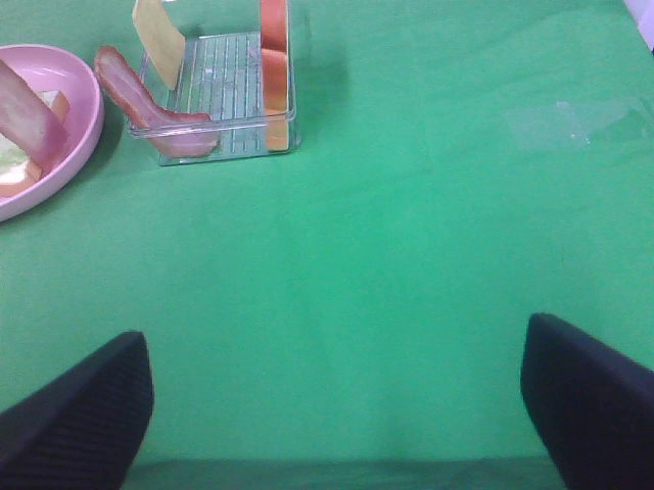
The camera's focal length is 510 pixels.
> The gripper is over the bacon strip at (121, 82) and must go to the bread slice at (18, 173). Which way across the image should it move, left or right?
left
> If you extend the line from the bread slice at (18, 173) through the bacon strip at (121, 82) beyond the bacon strip at (121, 82), does it keep heading left or right horizontally?
right
